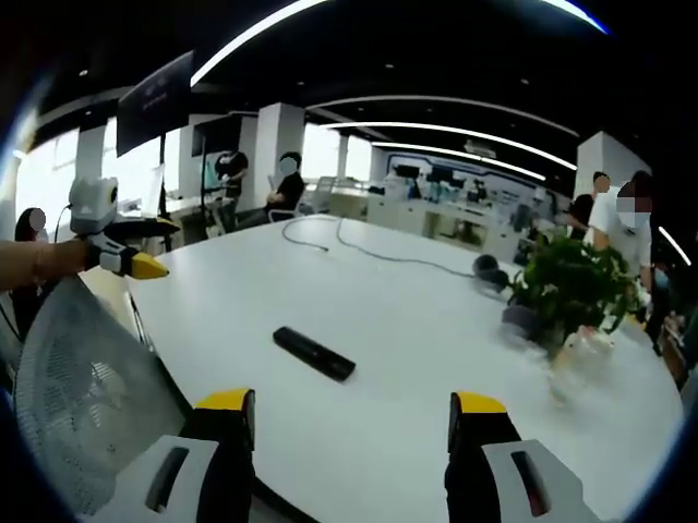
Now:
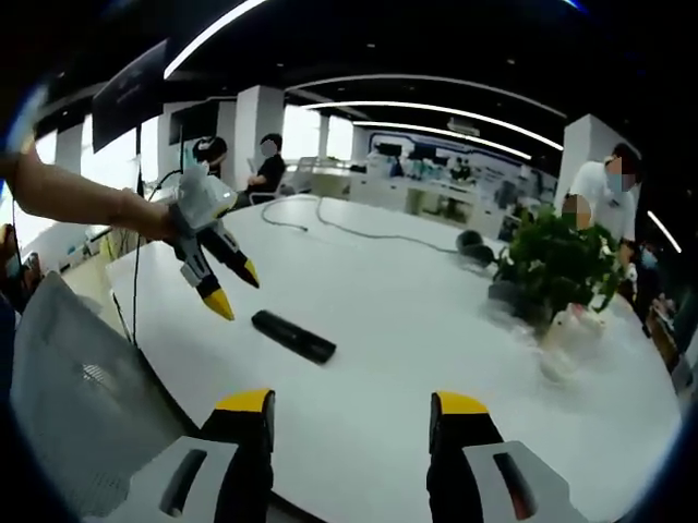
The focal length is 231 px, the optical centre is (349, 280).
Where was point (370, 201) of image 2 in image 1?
[387, 223]
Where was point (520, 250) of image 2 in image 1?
[535, 274]
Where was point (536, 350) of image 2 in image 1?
[546, 372]
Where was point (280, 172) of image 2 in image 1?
[300, 191]
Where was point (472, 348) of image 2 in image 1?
[485, 370]
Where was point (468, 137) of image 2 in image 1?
[484, 159]
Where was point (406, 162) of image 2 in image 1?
[423, 185]
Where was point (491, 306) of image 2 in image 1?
[504, 330]
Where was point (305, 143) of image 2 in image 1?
[324, 162]
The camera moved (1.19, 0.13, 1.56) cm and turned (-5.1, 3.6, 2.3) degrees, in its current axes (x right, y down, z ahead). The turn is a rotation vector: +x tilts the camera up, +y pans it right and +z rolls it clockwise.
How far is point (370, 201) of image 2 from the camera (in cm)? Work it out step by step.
In image 1: (387, 223)
Lens distortion: small
Without the rotation = (387, 223) rotated by (5.1, -3.6, -2.3) degrees = (370, 200)
Disparity in y = 200 - 201 = -1 px, too small to triangulate
Depth: about 269.6 cm
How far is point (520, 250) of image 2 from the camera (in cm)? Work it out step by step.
In image 1: (535, 274)
Lens distortion: too large to triangulate
Depth: about 44.9 cm
